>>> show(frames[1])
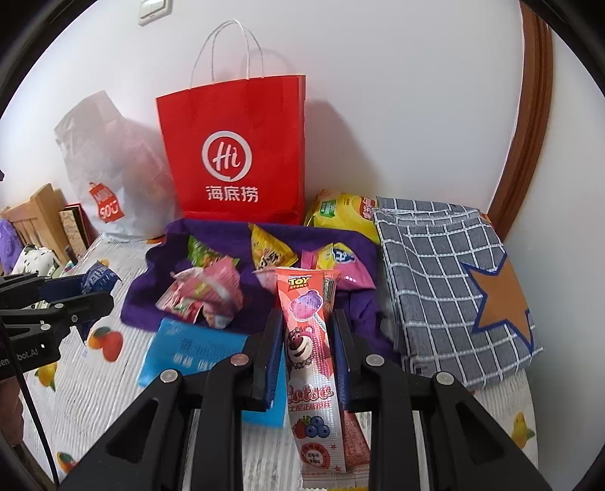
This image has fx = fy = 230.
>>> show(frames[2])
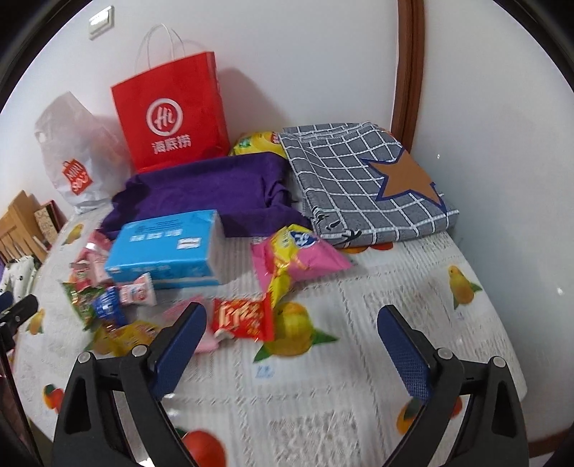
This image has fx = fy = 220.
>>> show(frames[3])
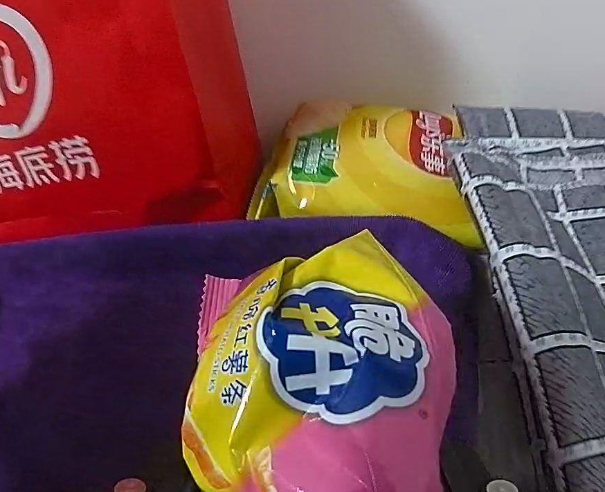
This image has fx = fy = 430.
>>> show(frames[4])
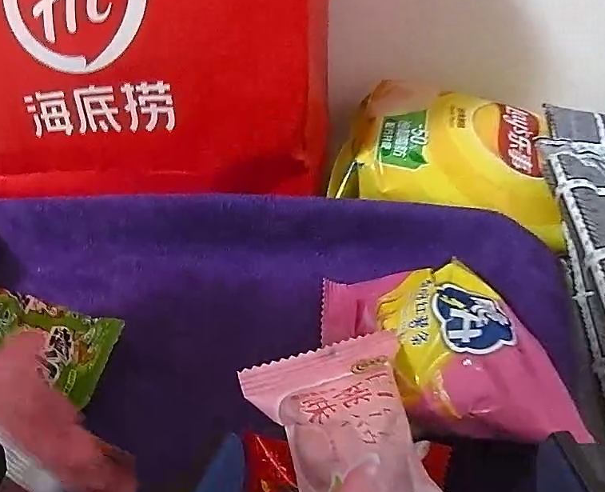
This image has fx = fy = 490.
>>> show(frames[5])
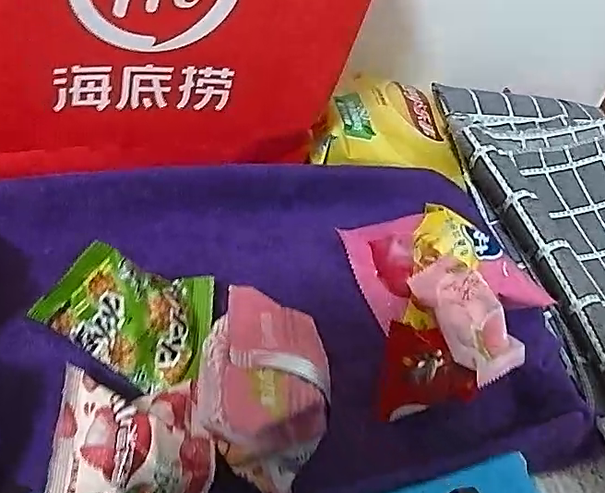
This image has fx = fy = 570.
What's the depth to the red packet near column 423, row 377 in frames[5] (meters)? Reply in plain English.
0.279 meters.
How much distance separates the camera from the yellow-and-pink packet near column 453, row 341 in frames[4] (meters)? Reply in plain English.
Depth: 0.159 meters.
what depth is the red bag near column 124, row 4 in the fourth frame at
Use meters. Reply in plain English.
Around 0.190 meters.
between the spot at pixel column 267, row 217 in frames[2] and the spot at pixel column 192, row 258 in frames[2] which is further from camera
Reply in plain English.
The spot at pixel column 267, row 217 in frames[2] is the farther one.
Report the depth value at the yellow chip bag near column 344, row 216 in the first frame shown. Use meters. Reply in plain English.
0.395 meters or so.
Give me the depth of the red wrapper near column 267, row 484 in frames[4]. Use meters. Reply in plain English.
Looks like 0.150 meters.
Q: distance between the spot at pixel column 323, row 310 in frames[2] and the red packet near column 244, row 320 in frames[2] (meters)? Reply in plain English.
The distance is about 0.086 meters.
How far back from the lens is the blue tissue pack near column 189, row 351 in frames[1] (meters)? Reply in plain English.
Roughly 0.193 meters.
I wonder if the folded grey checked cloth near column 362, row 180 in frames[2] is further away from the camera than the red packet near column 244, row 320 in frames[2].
yes
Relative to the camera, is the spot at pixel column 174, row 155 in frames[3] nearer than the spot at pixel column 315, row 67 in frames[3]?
yes
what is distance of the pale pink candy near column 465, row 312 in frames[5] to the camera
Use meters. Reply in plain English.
Depth: 0.266 meters.
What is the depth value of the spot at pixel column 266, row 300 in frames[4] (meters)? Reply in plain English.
Around 0.246 meters.
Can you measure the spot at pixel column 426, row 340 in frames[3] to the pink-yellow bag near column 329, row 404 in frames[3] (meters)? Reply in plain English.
About 0.029 meters, straight-line.
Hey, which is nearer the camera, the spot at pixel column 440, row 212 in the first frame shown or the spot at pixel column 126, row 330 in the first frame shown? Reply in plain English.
It looks like the spot at pixel column 126, row 330 in the first frame shown is nearer.
